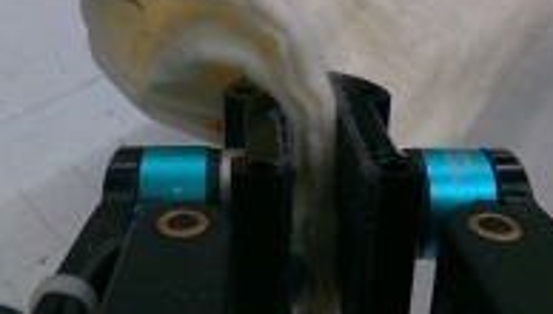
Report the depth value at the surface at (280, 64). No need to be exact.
10 cm
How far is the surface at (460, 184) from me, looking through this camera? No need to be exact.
8 cm
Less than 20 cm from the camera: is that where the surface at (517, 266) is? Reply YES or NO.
YES
